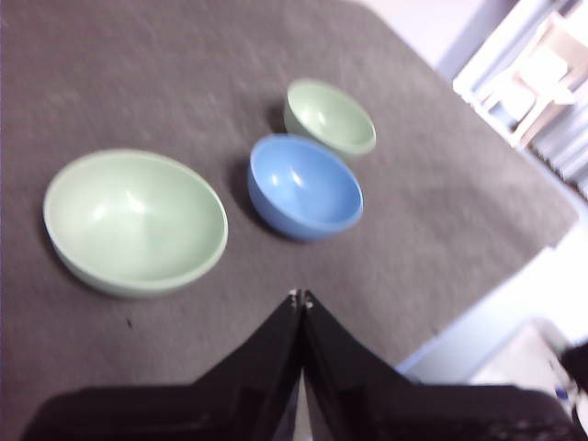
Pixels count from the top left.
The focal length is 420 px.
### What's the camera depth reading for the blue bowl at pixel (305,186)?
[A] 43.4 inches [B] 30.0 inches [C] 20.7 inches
[C] 20.7 inches

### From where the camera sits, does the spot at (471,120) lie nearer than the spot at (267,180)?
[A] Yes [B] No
[B] No

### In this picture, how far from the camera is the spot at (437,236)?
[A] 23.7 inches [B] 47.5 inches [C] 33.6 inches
[A] 23.7 inches

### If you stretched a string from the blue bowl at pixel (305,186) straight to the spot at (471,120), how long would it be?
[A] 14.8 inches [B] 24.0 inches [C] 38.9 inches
[B] 24.0 inches

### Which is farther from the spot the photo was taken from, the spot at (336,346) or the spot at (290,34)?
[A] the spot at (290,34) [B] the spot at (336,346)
[A] the spot at (290,34)

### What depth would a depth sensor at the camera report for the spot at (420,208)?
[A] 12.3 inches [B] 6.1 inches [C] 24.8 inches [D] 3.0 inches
[C] 24.8 inches

